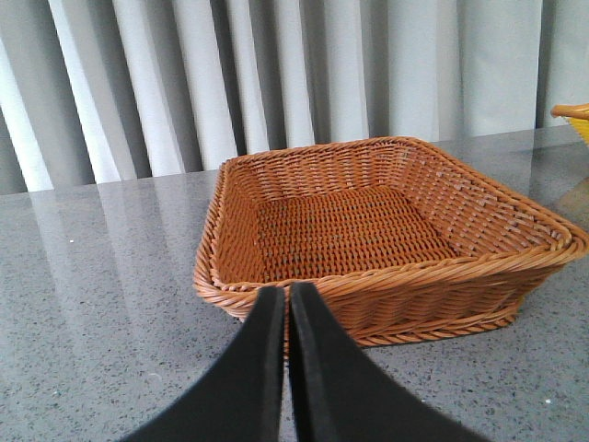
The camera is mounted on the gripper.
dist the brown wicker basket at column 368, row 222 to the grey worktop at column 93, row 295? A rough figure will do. Around 10 inches, point to point.
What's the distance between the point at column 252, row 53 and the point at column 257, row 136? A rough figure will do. About 5 inches, straight-line.
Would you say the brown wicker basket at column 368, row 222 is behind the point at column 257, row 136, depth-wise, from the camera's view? no
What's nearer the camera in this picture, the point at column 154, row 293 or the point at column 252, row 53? Closer: the point at column 154, row 293
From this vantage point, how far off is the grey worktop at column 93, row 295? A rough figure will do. I'd estimate 15 inches.
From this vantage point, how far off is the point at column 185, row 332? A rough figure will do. Around 13 inches.
